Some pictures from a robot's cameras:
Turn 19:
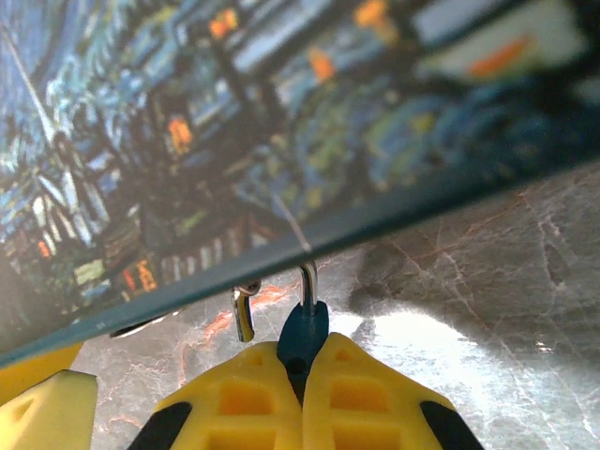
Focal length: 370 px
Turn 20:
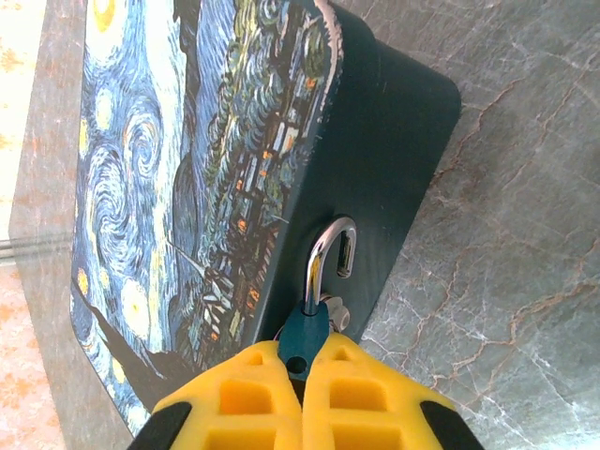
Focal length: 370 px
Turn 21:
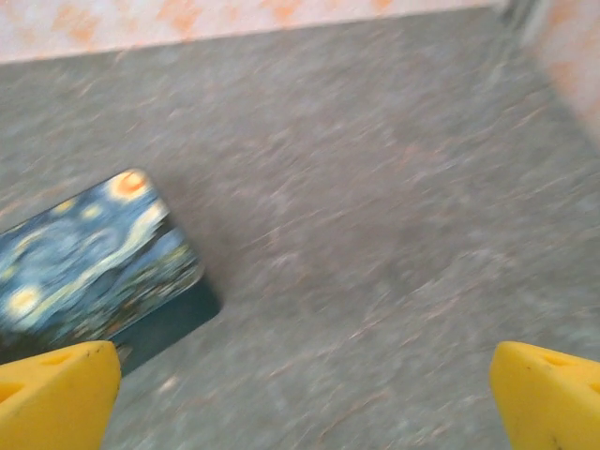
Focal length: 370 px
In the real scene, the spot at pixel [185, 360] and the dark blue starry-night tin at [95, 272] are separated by 10.1 centimetres, point to point.
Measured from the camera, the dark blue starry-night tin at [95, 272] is 26.0 centimetres away.
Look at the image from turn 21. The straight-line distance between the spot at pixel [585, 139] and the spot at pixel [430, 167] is 17.9 centimetres.
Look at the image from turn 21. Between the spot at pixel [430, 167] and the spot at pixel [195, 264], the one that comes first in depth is the spot at pixel [195, 264].
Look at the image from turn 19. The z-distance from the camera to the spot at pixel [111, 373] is 22.1 centimetres.
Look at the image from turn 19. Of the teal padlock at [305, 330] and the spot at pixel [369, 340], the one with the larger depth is the spot at pixel [369, 340].
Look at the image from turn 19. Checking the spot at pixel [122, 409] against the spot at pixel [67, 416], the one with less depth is the spot at pixel [67, 416].
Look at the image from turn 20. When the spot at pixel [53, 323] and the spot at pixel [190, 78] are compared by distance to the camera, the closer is the spot at pixel [190, 78].
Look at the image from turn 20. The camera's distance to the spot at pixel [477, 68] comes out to 12.0 centimetres.
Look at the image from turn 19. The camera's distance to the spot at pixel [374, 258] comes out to 10.8 centimetres.
